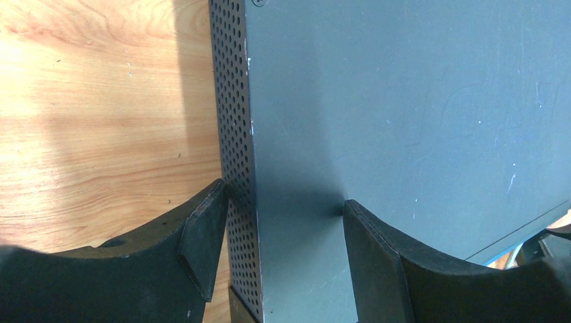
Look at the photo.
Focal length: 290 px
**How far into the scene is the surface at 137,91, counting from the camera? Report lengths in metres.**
around 0.130 metres

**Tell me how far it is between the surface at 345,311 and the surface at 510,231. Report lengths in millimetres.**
around 213 millimetres

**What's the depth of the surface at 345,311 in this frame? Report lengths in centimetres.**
around 16.3 centimetres

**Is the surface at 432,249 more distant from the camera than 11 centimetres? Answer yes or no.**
no

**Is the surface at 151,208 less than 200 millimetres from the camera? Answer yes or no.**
yes

